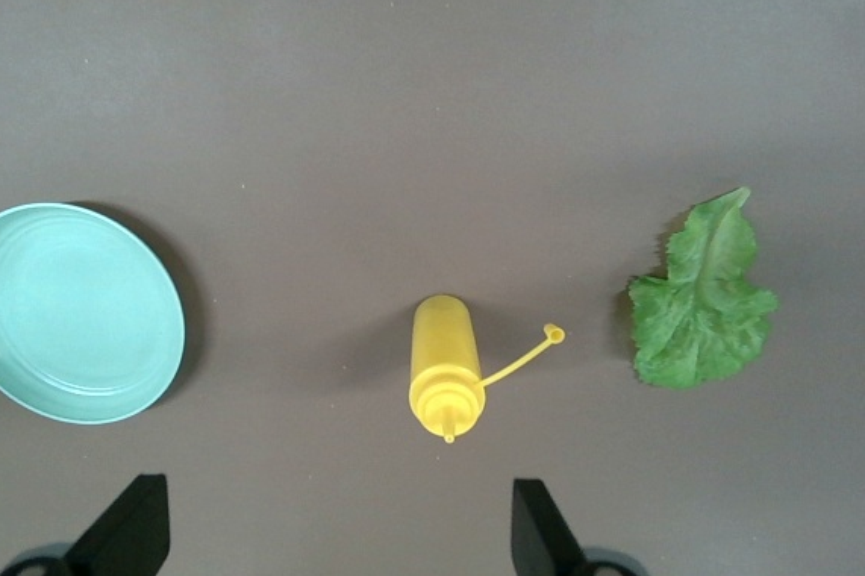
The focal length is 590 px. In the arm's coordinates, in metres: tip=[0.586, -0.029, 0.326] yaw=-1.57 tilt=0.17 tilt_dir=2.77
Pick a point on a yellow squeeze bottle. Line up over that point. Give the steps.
Yellow squeeze bottle: pixel (444, 363)
Spot straight below the gripper: (390, 242)
Gap right in the picture ≈ 0.038 m
Gap up in the picture ≈ -0.050 m
Picture right, in the arm's axes = (cos(yaw), sin(yaw)) = (cos(-1.57), sin(-1.57)) = (0.001, -1.000)
Picture up, in the arm's axes = (-sin(yaw), cos(yaw)) = (1.000, 0.001)
Move = gap right · picture right + gap up · picture up = 0.038 · (0.001, -1.000) + (-0.050) · (1.000, 0.001) = (-0.050, -0.038) m
Goal = tip + move = (0.586, -0.029) + (-0.050, -0.038) = (0.536, -0.067) m
Distance to move = √((-0.050)² + (-0.038)²) = 0.063 m
Lined up before the move (within 0.02 m)? 0.063 ≥ 0.02, so no
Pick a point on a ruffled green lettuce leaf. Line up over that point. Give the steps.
Ruffled green lettuce leaf: pixel (703, 299)
Spot straight below the gripper: (390, 242)
Gap right in the picture ≈ 0.251 m
Gap up in the picture ≈ -0.044 m
Picture right, in the arm's axes = (cos(yaw), sin(yaw)) = (cos(-1.57), sin(-1.57)) = (0.001, -1.000)
Picture up, in the arm's axes = (-sin(yaw), cos(yaw)) = (1.000, 0.001)
Move = gap right · picture right + gap up · picture up = 0.251 · (0.001, -1.000) + (-0.044) · (1.000, 0.001) = (-0.044, -0.251) m
Goal = tip + move = (0.586, -0.029) + (-0.044, -0.251) = (0.542, -0.280) m
Distance to move = √((-0.044)² + (-0.251)²) = 0.255 m
Lined up before the move (within 0.02 m)? 0.255 ≥ 0.02, so no
